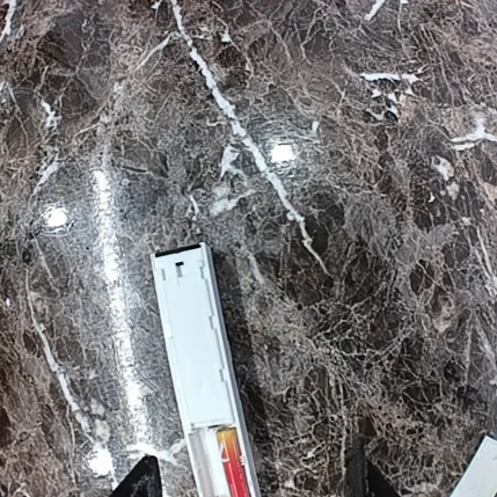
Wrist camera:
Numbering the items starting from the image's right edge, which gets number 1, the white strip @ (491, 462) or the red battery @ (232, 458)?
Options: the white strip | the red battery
the white strip
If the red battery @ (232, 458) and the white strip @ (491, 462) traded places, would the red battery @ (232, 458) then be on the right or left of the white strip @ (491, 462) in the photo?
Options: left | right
right
